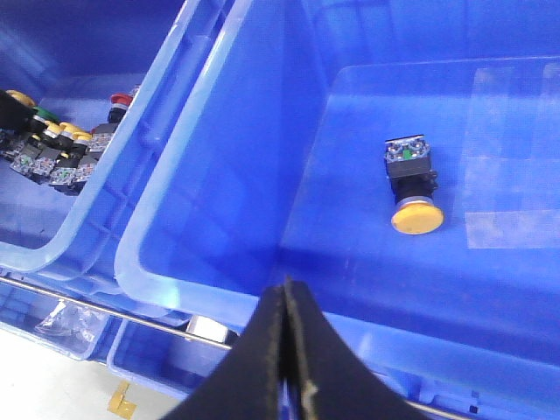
Does the spot at [311, 401] appear deeper in the image than the spot at [439, 289]? Yes or no? No.
Estimate the distance between the camera and the spot at [23, 18]. (in cm) Round it. Approx. 53 centimetres.
What's the distance to the spot at [166, 292] from the camera position? (in cm) Round it. Approx. 19 centimetres.
Estimate depth: the spot at [126, 184]. (in cm) Round it. Approx. 28 centimetres.
